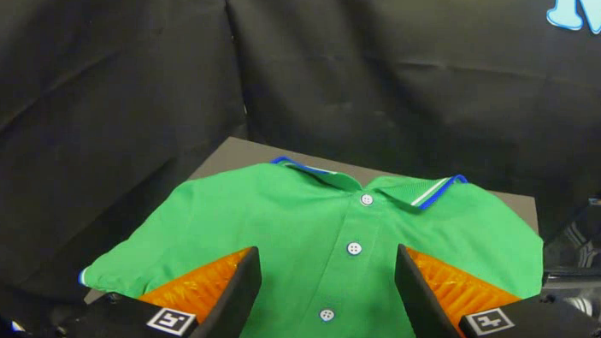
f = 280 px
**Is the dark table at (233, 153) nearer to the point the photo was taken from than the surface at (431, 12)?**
Yes

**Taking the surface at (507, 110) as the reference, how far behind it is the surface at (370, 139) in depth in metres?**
0.269 metres

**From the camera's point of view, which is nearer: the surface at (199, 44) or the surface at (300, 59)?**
The surface at (199, 44)

